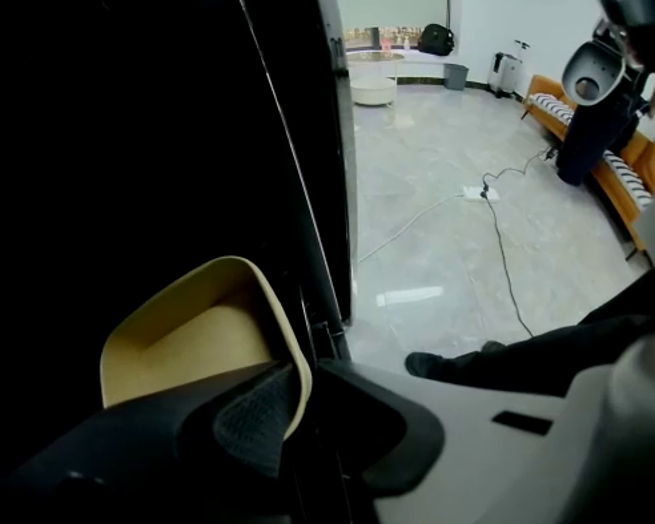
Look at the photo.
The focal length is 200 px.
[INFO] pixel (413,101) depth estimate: 1679 millimetres
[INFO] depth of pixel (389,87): 1476 millimetres
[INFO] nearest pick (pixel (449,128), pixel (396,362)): pixel (396,362)
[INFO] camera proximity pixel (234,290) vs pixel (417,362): pixel (234,290)
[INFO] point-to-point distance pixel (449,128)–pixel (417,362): 1762 millimetres
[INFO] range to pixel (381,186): 1143 millimetres
